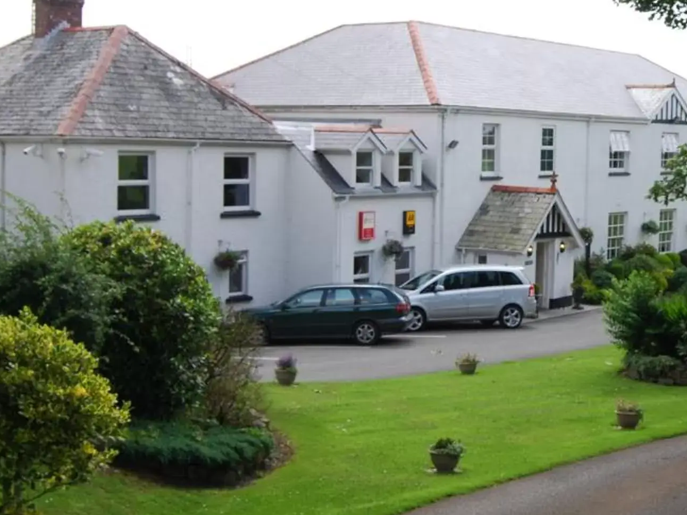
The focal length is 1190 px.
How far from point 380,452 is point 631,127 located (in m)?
35.5

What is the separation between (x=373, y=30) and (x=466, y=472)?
3386 centimetres

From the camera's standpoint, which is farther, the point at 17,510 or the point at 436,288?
the point at 436,288

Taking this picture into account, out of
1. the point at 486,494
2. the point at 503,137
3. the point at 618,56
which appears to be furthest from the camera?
the point at 618,56

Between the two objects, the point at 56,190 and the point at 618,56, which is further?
the point at 618,56

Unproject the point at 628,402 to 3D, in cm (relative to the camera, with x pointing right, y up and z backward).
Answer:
(539, -276, -2231)

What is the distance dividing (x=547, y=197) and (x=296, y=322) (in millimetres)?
12308

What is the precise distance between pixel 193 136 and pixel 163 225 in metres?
2.70

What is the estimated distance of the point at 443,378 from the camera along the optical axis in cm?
2606

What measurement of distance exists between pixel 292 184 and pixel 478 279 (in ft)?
21.8

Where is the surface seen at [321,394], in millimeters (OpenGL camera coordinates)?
(-389, -2634, -23415)

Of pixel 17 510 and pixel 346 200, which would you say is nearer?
pixel 17 510

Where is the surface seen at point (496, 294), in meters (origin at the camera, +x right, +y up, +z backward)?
(4.88, -1.17, -37.72)

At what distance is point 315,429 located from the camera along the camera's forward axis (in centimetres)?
1949

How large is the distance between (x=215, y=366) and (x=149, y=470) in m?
2.67

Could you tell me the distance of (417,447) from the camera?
59.0 ft

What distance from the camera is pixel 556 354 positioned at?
3100 cm

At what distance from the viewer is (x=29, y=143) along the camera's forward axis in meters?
33.7

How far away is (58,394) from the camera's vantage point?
1193 cm

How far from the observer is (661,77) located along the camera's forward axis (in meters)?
57.3

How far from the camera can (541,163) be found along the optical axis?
1802 inches

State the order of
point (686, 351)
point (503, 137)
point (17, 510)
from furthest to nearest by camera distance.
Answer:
point (503, 137)
point (686, 351)
point (17, 510)

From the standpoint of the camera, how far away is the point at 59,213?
32.3 m
